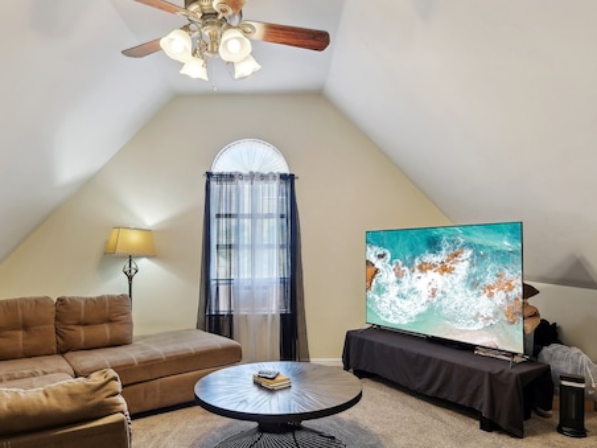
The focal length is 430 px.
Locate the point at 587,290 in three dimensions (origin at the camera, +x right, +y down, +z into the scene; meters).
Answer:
(2.26, 0.52, 3.35)

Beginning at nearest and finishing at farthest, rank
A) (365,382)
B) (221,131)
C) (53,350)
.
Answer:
1. (53,350)
2. (365,382)
3. (221,131)

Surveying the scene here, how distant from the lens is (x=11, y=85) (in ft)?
8.48

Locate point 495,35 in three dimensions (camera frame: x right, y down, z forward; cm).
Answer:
(106, -101, 237)

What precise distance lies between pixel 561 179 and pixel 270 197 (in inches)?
108

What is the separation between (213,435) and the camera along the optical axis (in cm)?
285

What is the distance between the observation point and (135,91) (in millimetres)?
3940

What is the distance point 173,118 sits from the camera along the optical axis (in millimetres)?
4707

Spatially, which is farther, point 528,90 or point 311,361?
point 311,361

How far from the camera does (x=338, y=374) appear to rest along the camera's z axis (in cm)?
280

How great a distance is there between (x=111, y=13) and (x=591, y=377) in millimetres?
4243

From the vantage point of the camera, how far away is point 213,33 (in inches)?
86.7

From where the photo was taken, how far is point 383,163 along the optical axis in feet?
15.9

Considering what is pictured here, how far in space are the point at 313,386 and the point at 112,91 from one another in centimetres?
287

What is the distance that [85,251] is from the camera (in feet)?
14.5

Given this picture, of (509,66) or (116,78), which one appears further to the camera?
(116,78)

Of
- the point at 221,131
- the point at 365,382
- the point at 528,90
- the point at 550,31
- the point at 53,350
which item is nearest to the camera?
the point at 550,31

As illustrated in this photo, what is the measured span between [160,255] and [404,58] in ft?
10.00

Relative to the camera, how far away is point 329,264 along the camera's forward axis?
4.72m

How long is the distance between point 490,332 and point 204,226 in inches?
115

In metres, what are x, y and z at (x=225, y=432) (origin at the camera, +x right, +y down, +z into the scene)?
(-0.51, 1.44, 2.88)

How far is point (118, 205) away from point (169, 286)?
1.01 metres

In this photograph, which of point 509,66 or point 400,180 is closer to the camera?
point 509,66
